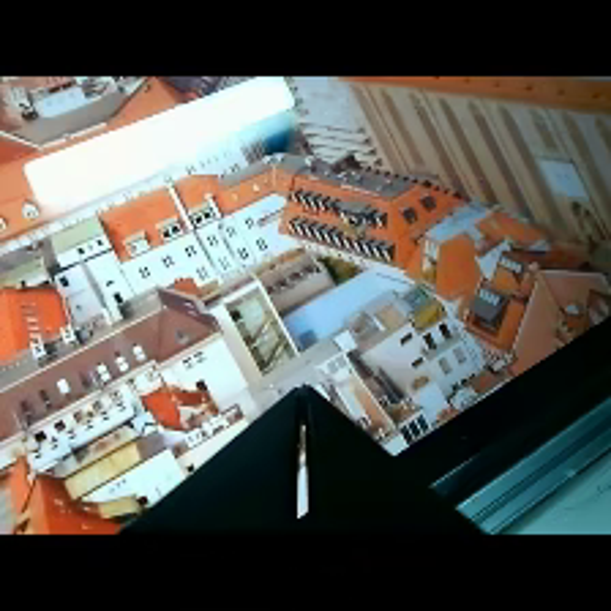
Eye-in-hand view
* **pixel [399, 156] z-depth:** 54 centimetres
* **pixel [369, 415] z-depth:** 50 centimetres
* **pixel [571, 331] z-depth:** 56 centimetres
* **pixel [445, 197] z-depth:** 54 centimetres
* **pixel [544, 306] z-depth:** 55 centimetres
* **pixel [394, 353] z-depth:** 51 centimetres
